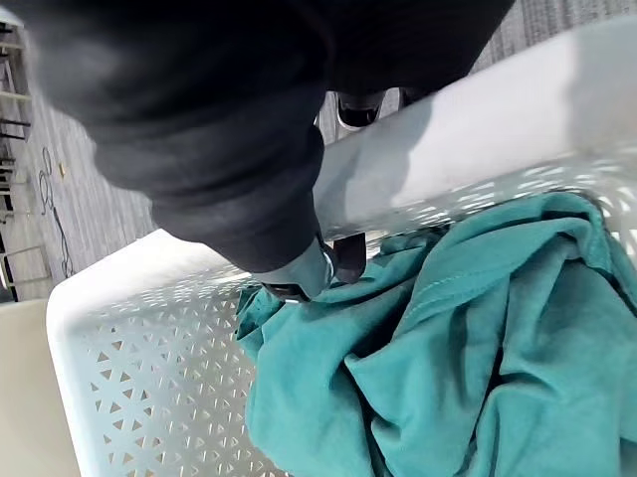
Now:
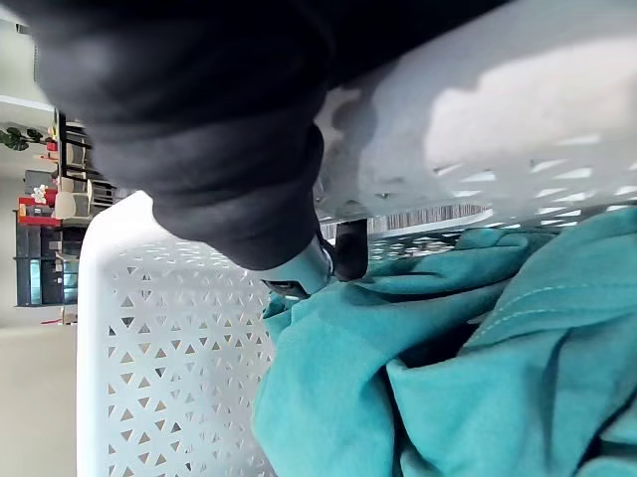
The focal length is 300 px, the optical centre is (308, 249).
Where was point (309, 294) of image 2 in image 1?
on the gripper
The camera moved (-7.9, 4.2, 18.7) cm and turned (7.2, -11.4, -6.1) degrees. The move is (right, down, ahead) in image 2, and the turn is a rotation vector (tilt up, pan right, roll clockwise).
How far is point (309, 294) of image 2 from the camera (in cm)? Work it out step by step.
Match in image 1: it moves with the camera, so can't triangulate
Depth by eye ≈ 10.2 cm
